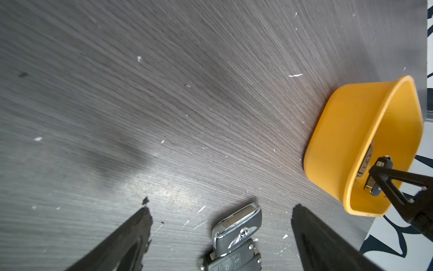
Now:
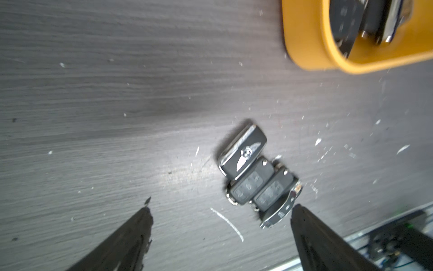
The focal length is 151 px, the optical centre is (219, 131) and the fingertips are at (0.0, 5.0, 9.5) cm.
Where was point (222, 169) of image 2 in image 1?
[215, 240]
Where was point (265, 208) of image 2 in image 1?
out of view
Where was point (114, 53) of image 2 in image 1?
[194, 82]
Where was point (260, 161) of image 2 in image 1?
[247, 244]
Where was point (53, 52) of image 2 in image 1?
[139, 41]
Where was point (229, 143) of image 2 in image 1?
[230, 213]
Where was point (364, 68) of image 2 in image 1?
[355, 213]
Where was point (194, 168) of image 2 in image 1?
[187, 225]
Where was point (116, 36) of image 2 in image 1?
[207, 71]
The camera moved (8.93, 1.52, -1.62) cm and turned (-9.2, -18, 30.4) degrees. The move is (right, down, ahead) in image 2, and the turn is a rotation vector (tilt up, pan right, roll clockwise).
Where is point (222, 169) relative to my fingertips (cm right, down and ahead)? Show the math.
Match in image 1: (215, 240)
Lens distortion: small
Corrected for the turn = (215, 240) rotated by (9.2, 18, -30.4) degrees = (311, 191)
Parallax in x = 311 − 222 = 89 px
Pixels from centre = 311 − 219 = 92 px
Depth = (focal length × move right − pixels from centre × move ahead) ÷ parallax = (151 × 8.93 − 92 × (-1.62)) ÷ 89 = (1348.43 − (-149.04)) ÷ 89 = 1497.47 ÷ 89 = 16.8 cm
Right of the camera ≈ 0.3 cm
Down from the camera ≈ 4.0 cm
From the fingertips = (right, down, depth) − fingertips = (0.3, 4.0, 16.8) − (0.0, 5.0, 9.5) = (0.3, -1.0, 7.3) cm
Would closing now pinch that exact spot? no
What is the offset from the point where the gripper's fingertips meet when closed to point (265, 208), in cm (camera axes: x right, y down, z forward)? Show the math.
Match in image 1: out of view, so can't triangulate
Estimated depth ≈ 19.8 cm
Right of the camera ≈ 6.0 cm
Down from the camera ≈ 9.5 cm
From the fingertips = (right, down, depth) − fingertips = (6.0, 9.5, 19.8) − (0.0, 5.0, 9.5) = (6.0, 4.5, 10.3) cm
Would closing now pinch that exact spot? no
